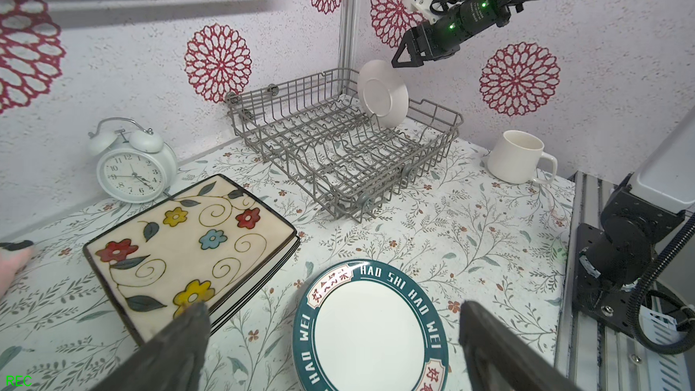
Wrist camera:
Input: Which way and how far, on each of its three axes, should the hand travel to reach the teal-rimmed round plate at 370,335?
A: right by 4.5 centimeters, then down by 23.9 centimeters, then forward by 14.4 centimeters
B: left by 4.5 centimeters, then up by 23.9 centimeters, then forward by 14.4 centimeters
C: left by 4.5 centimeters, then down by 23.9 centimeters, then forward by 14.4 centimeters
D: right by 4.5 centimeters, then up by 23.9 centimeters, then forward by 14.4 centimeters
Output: A
